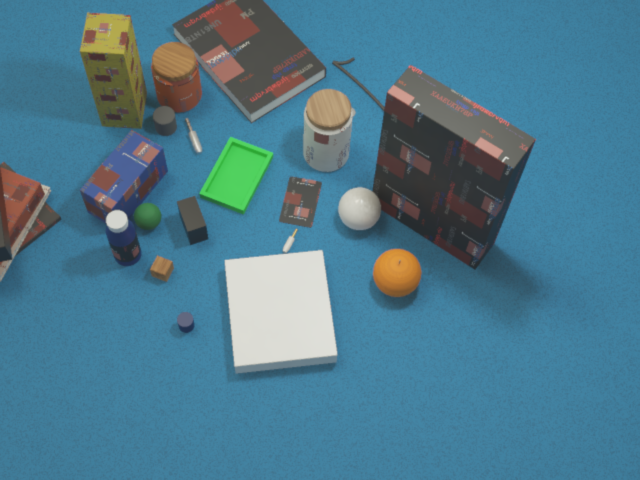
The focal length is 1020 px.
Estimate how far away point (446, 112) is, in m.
1.358
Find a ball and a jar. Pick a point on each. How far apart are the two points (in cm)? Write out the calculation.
Ball: at (147, 216), depth ≈ 158.0 cm
Jar: at (176, 76), depth ≈ 162.5 cm
Offset across the image ≈ 22.7 cm
Depth offset = 162.5 - 158.0 = 4.5 cm
Total distance = √(offset across the image² + depth offset²) = √(22.7² + 4.5²) = 23.1 cm
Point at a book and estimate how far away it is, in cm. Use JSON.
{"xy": [250, 54], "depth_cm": 173.9}
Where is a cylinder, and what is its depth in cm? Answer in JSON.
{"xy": [185, 322], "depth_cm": 151.9}
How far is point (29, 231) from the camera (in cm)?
159.5
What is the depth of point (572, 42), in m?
1.803
